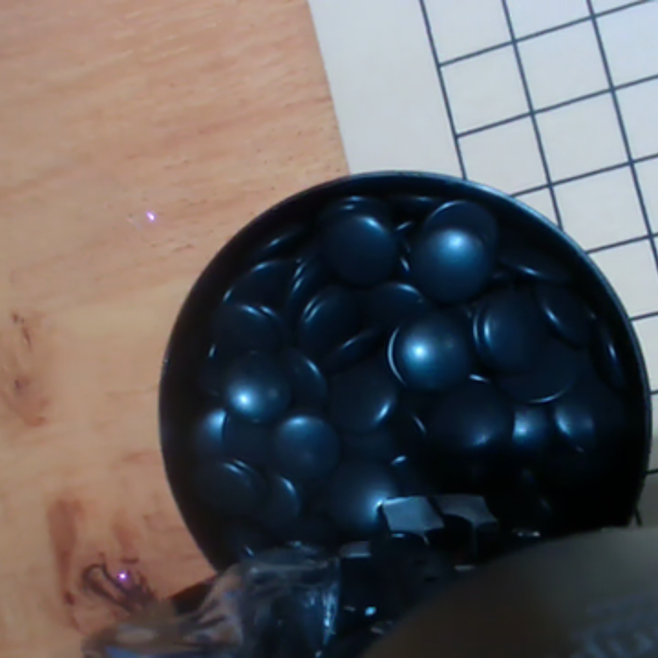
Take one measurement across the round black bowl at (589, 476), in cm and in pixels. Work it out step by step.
Real size: about 12.5 cm
Opposite edges: (161, 383), (634, 338)
Size in pixels = sqrt((634 - 161)^2 + (383 - 338)^2) = 475 px
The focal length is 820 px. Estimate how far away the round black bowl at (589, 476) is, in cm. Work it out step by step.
Distance from the camera = focal length * real size / size in pixels = 820 * 12.5 / 475 = 21.6 cm
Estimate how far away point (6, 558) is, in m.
0.29
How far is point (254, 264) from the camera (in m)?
0.23
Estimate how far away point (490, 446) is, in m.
0.22
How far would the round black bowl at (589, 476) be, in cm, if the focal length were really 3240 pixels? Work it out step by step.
Distance from the camera = focal length * real size / size in pixels = 3240 * 12.5 / 475 = 85.3 cm
